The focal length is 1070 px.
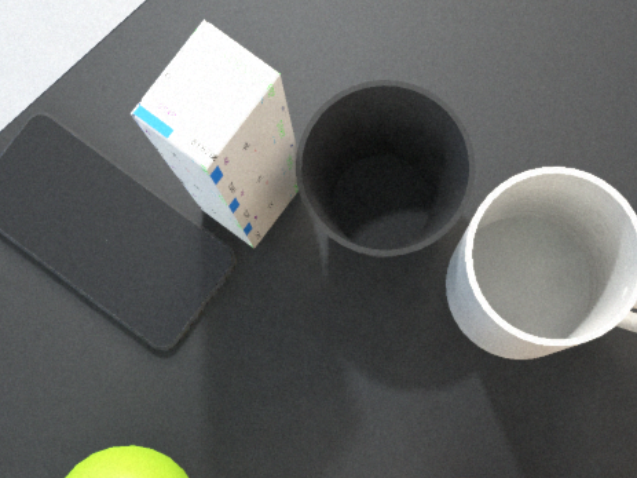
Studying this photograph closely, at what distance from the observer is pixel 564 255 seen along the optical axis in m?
0.61

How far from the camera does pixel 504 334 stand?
1.675ft

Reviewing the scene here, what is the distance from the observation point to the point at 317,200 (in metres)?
0.57

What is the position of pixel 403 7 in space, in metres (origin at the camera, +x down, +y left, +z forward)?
(-0.138, -0.051, 0.645)

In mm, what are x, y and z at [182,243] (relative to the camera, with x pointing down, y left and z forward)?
(2, 78, 617)

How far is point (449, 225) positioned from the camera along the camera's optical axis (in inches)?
20.75

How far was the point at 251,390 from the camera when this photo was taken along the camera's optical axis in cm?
61.0

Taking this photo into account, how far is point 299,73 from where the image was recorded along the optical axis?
64.0cm

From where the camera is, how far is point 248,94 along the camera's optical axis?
17.00 inches

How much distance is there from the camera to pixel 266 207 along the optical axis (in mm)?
577

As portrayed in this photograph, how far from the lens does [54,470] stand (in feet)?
1.99

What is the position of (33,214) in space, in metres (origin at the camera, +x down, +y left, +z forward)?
(-0.014, 0.165, 0.623)
